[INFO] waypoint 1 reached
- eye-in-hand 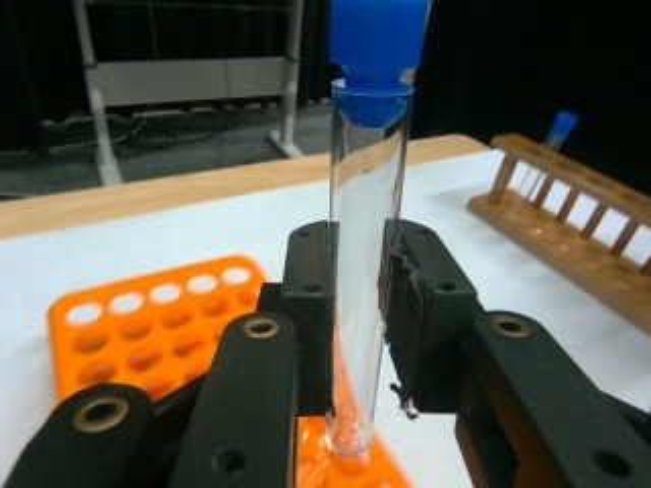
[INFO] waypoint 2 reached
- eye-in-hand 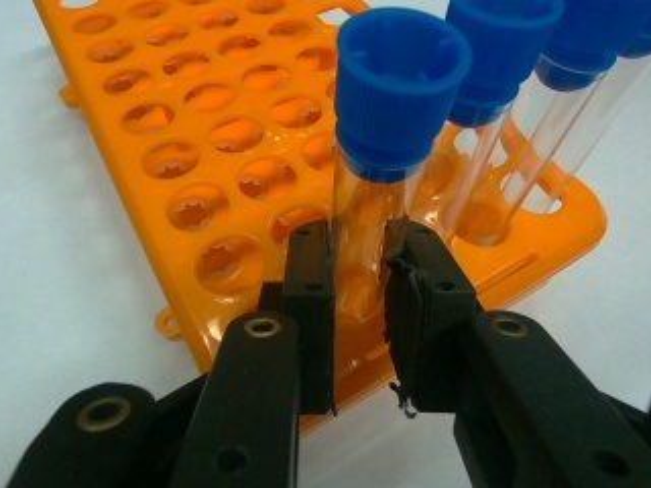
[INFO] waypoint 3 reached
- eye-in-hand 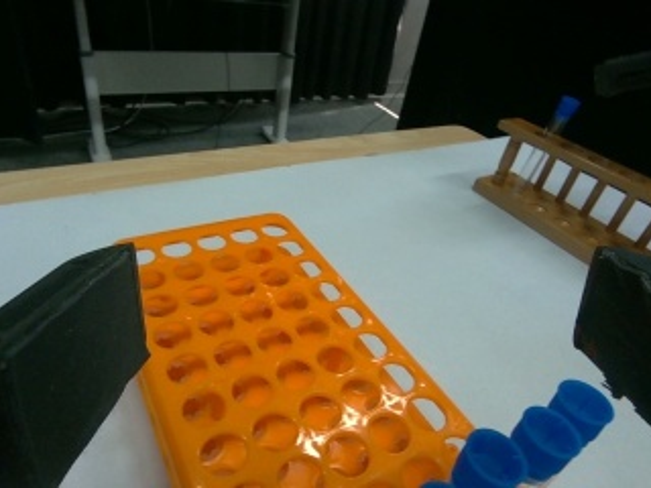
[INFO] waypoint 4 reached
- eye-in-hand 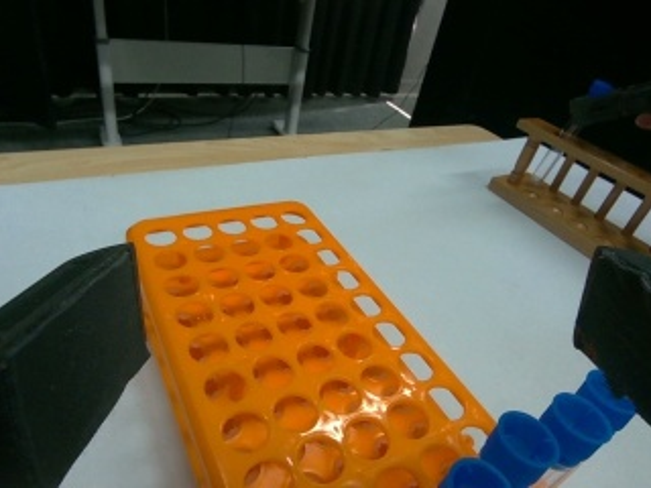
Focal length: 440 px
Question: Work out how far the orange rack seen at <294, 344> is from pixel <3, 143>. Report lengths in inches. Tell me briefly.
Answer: I'd say 71.4 inches.

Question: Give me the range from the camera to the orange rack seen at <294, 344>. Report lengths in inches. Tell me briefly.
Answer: 8.5 inches.

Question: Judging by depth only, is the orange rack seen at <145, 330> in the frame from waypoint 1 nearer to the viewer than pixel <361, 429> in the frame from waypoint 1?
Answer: No

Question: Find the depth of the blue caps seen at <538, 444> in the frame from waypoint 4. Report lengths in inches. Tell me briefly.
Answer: The blue caps seen at <538, 444> in the frame from waypoint 4 sits about 4.6 inches away.

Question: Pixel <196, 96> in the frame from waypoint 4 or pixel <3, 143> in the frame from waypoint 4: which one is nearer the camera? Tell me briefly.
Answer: Pixel <3, 143> in the frame from waypoint 4 is closest.

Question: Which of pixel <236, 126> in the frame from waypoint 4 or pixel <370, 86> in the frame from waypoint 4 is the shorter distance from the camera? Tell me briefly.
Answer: Pixel <236, 126> in the frame from waypoint 4, it seems.

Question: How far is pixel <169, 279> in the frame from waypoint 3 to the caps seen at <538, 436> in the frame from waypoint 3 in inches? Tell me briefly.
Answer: They're about 7.7 inches apart.

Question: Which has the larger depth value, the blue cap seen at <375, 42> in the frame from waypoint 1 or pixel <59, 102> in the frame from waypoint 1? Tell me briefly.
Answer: The farther one is pixel <59, 102> in the frame from waypoint 1.

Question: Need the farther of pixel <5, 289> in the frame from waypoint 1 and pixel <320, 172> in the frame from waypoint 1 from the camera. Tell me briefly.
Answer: It would be pixel <320, 172> in the frame from waypoint 1.

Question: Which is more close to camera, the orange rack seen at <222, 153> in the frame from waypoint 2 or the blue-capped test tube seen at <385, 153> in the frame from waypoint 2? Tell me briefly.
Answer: The blue-capped test tube, by the look of it.

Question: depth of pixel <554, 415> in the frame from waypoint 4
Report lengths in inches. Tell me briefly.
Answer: Its depth is about 5.0 inches.

